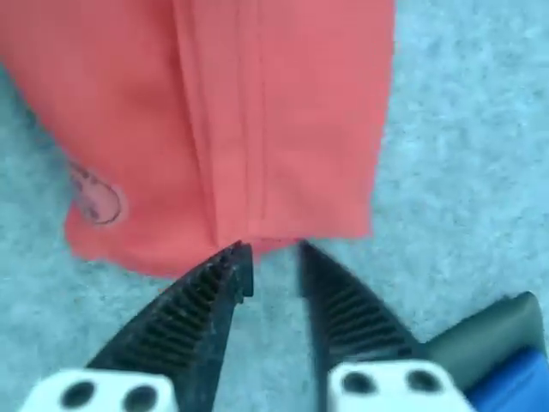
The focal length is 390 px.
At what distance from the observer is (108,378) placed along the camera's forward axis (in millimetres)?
75

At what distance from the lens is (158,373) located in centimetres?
8.0

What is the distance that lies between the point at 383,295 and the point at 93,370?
145 millimetres

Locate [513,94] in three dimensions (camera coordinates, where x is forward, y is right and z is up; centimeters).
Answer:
(17.6, 11.0, 4.8)

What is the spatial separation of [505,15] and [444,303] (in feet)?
0.448

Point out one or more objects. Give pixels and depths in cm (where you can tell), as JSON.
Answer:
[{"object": "red shirt", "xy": [258, 112]}, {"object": "blue shirt", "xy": [515, 378], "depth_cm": 19.4}]

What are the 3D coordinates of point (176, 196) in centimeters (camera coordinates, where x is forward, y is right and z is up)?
(12.5, -3.0, 0.1)

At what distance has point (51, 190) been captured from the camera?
137 millimetres

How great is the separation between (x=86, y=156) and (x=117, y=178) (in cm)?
1.0

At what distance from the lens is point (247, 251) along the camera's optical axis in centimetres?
12.6

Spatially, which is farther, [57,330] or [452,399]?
[57,330]

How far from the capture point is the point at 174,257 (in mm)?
136

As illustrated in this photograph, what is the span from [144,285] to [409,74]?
13.7 centimetres

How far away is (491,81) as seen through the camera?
17.1cm

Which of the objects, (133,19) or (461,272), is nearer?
(133,19)

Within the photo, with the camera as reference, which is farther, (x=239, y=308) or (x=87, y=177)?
(x=239, y=308)

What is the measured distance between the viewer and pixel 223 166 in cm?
12.1

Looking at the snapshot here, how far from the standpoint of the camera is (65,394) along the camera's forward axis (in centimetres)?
7.1
